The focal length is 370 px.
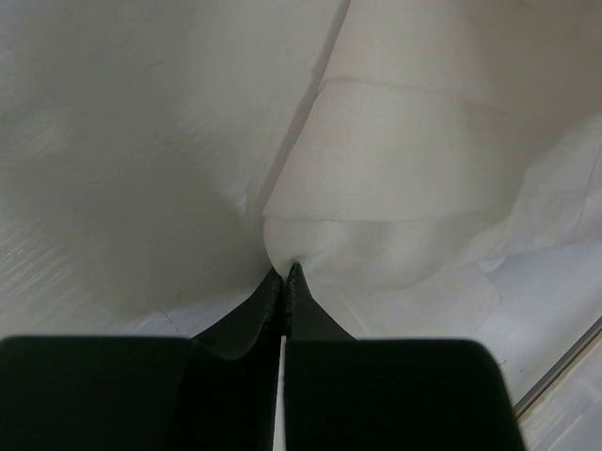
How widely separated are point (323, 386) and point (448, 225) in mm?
163

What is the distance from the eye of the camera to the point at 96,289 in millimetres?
120

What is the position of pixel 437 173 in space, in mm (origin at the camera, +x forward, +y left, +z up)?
(164, -61, 25)

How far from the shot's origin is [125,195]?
0.113 m

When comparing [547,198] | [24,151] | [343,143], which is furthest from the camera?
[547,198]

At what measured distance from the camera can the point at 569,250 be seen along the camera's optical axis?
0.261 meters

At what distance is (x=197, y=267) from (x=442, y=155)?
4.46 inches

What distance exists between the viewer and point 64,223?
0.108 metres

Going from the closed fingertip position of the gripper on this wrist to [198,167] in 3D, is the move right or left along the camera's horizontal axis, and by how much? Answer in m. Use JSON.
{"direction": "left", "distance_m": 0.027}

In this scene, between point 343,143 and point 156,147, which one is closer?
point 156,147

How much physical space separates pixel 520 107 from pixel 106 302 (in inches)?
7.64

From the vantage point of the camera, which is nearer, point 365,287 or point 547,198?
point 365,287

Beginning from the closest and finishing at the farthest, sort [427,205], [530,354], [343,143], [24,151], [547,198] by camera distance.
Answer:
[24,151] < [343,143] < [427,205] < [547,198] < [530,354]

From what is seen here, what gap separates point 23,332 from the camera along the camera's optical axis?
0.376ft

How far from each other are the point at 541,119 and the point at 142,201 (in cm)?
18.9

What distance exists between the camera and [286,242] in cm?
14.2

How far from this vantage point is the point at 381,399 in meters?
0.031

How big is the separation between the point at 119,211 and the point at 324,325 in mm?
73

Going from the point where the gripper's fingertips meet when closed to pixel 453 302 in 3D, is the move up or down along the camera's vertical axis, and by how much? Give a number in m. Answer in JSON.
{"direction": "down", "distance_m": 0.025}

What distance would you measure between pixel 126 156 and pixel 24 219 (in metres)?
0.033

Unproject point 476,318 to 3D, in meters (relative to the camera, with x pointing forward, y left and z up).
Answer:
(0.231, -0.110, -0.056)

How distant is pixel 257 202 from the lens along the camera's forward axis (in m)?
0.134

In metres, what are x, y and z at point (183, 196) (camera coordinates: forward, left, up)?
(0.121, 0.038, 0.011)

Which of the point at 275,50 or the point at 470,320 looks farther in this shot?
the point at 470,320

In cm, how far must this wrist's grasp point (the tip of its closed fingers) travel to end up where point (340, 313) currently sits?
3.8

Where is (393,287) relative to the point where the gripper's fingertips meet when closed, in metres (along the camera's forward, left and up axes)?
(0.030, -0.051, -0.012)

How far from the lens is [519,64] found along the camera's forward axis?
161mm
